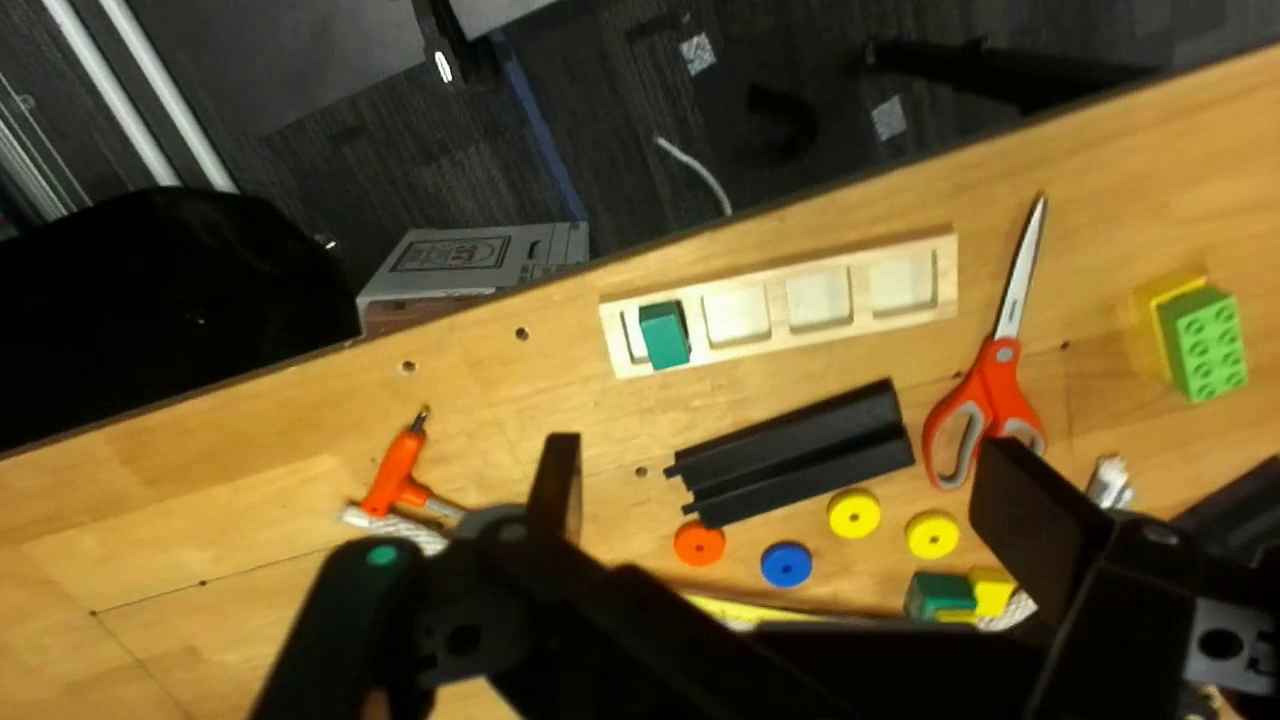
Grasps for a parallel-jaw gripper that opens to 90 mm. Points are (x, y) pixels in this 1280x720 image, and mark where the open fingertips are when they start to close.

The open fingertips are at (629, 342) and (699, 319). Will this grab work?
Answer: Yes

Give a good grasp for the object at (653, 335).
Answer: [[629, 338], [700, 323]]

